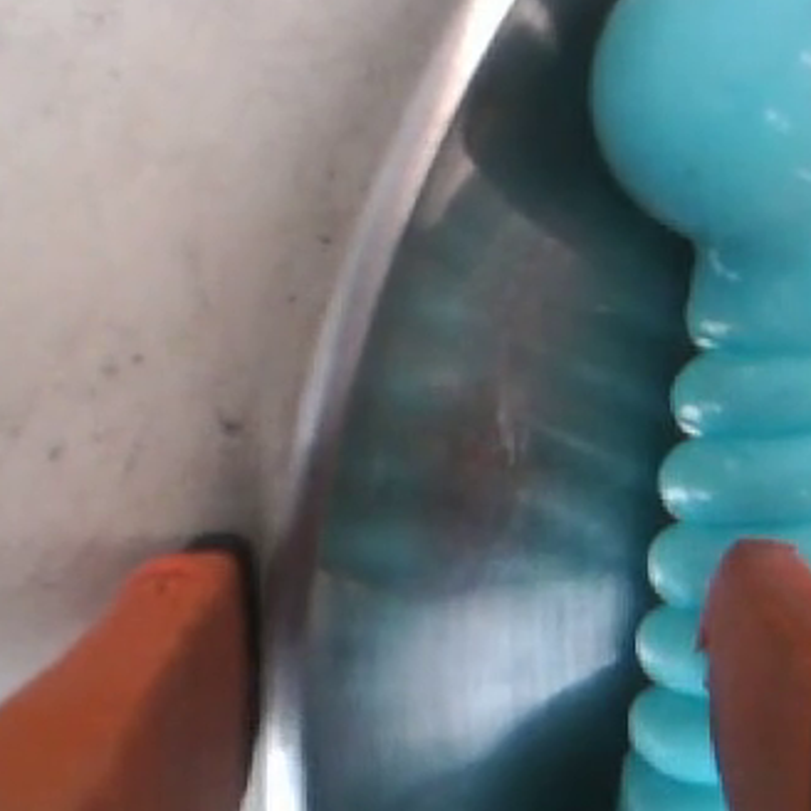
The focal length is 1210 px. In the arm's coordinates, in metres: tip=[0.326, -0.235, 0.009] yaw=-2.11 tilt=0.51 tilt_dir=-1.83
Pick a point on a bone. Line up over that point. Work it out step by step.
Bone: at (780, 332)
Where the gripper would land: (468, 602)
Error right in the image ≈ 0.026 m
Error up in the image ≈ 0.029 m
Image right, in the arm's axes = (cos(yaw), sin(yaw)) = (cos(-2.11), sin(-2.11)) = (-0.513, -0.858)
Image up, in the arm's axes = (-sin(yaw), cos(yaw)) = (0.858, -0.513)
Move = error right * image right + error up * image up = 0.026 * (-0.513, -0.858) + 0.029 * (0.858, -0.513) = (0.012, -0.037) m
New position = tip + move = (0.326, -0.235) + (0.012, -0.037) = (0.338, -0.272) m
Distance to move = sqrt(0.012^2 + (-0.037)^2) = 0.039 m
Lined up already (within 0.02 m)? 0.039 >= 0.02, so no
